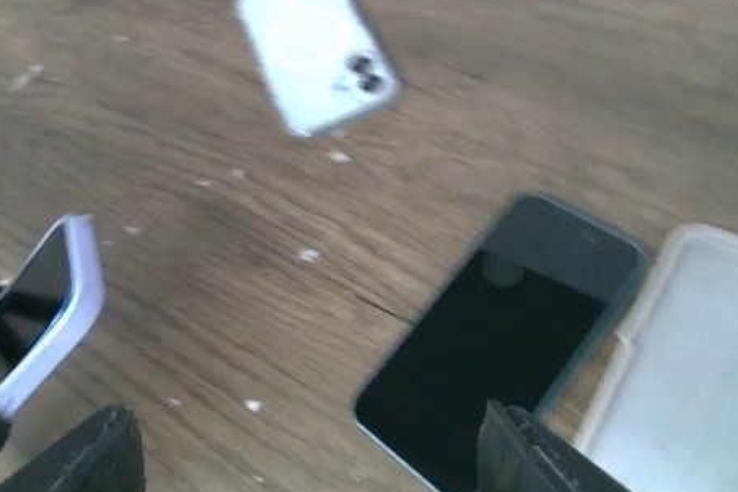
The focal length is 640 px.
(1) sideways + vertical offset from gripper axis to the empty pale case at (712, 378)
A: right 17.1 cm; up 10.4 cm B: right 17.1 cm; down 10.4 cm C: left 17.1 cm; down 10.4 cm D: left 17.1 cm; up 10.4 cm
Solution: B
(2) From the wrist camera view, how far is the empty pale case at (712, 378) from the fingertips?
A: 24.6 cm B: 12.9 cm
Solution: A
